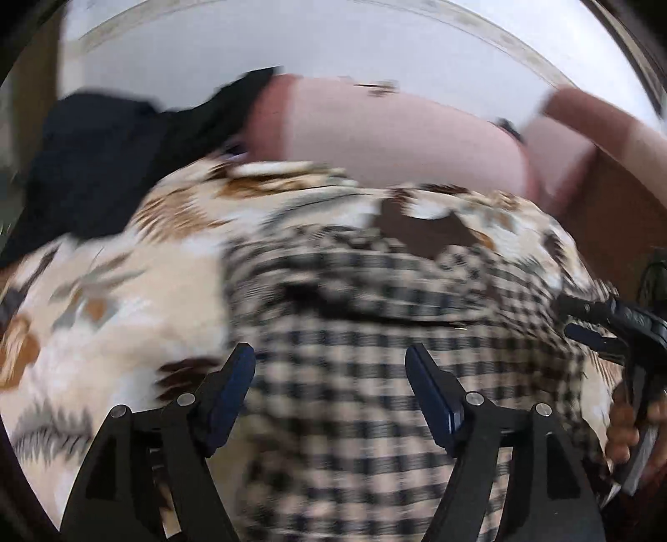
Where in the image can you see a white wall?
[333, 37]

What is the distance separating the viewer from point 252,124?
45.2cm

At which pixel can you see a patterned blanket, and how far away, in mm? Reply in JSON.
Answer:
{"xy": [124, 292], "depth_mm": 223}

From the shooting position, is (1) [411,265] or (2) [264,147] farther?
(2) [264,147]

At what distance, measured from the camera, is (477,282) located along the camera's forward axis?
0.297 meters

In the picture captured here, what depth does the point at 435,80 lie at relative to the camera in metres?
0.576

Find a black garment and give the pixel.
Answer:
(96, 166)

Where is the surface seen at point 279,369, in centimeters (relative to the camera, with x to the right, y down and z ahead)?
(-4.5, 7.7, 20.7)

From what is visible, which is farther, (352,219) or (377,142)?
(377,142)

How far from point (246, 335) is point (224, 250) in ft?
0.421

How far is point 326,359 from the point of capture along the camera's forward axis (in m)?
0.218

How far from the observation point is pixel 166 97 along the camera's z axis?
50.9cm

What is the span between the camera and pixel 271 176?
42.8 cm

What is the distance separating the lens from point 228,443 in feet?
0.516

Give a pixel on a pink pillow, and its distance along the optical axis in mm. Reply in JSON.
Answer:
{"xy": [396, 138], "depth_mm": 477}

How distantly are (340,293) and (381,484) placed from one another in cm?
17.6

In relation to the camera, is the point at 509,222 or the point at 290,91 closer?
the point at 290,91

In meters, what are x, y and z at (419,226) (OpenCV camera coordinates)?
(0.129, -0.079, 0.361)

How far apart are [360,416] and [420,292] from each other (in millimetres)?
139

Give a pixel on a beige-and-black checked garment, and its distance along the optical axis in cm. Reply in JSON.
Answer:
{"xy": [375, 316], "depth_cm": 24.8}

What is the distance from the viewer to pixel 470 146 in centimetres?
49.5

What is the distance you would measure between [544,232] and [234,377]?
71.5 cm
